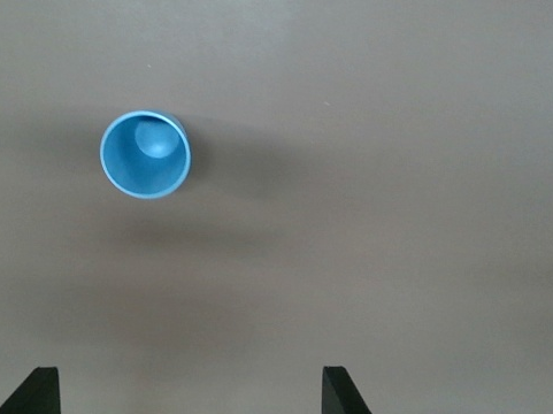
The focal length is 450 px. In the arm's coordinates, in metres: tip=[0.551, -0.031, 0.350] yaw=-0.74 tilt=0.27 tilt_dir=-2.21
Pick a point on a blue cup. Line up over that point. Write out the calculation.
Blue cup: at (144, 147)
Spot straight below the gripper: (201, 152)
Offset right in the picture ≈ -0.063 m
Offset up in the picture ≈ 0.007 m
Picture right, in the arm's axes = (cos(yaw), sin(yaw)) = (cos(-0.74), sin(-0.74)) = (0.738, -0.674)
Picture up, in the arm's axes = (-sin(yaw), cos(yaw)) = (0.674, 0.738)
Move = offset right · picture right + offset up · picture up = -0.063 · (0.738, -0.674) + 0.007 · (0.674, 0.738) = (-0.042, 0.048) m
New position = tip + move = (0.551, -0.031) + (-0.042, 0.048) = (0.509, 0.017) m
Distance to move = √((-0.042)² + 0.048²) = 0.064 m
Lined up before moving (within 0.02 m)? 0.064 ≥ 0.02, so no
